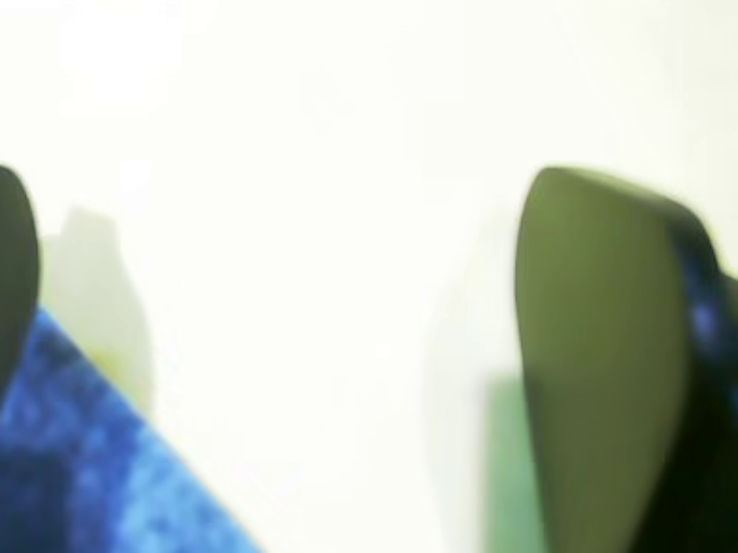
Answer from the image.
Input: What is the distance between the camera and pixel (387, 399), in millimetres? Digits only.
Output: 132
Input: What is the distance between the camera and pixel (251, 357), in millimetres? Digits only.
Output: 135
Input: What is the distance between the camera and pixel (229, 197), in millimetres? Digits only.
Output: 138
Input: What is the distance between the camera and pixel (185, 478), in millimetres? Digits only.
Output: 134
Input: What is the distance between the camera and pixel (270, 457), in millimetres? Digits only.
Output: 133
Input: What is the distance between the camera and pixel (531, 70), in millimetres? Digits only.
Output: 132
